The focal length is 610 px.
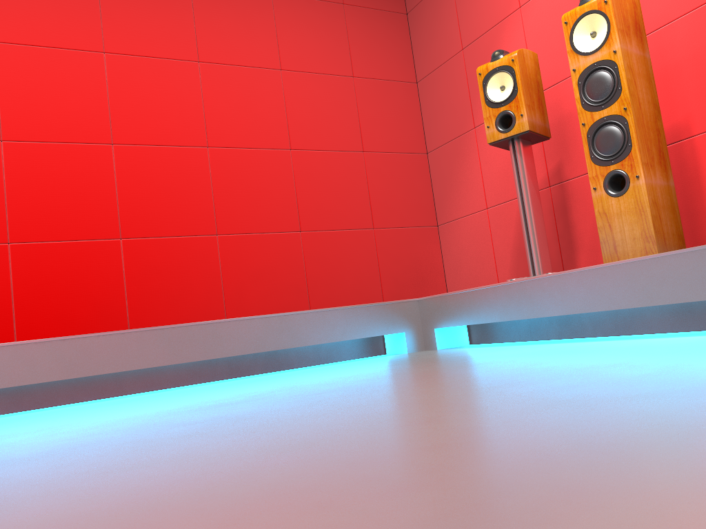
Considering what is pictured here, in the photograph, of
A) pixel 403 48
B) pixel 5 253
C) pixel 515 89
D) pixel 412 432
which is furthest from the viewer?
pixel 403 48

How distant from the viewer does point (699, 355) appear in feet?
4.22

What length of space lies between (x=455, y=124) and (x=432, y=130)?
0.79 feet

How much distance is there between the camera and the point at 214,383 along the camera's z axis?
2501mm

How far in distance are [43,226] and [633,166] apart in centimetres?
262

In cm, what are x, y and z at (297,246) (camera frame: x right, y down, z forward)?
(-32, -10, 357)

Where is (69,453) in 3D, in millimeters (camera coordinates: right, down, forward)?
(-480, 321, 1038)

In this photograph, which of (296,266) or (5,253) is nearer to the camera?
(5,253)

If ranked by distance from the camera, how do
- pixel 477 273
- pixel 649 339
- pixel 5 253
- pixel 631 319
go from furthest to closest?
pixel 477 273 → pixel 5 253 → pixel 631 319 → pixel 649 339

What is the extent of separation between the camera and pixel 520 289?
7.69 feet

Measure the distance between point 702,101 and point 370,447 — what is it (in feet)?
7.82

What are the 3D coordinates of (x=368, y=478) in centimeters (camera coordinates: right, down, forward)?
(2, 21, 60)

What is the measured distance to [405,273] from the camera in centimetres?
390

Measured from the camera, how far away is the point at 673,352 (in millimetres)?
1407

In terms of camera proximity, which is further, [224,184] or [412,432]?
[224,184]

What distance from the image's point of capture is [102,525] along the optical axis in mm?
558

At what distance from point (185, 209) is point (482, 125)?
1.79 meters

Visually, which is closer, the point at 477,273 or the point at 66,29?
the point at 66,29

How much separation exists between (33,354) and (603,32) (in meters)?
2.36

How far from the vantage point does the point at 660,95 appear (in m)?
2.63

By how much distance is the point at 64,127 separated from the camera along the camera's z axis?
10.1ft

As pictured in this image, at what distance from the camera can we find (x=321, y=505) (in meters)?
0.53

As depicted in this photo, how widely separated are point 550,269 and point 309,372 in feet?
3.82
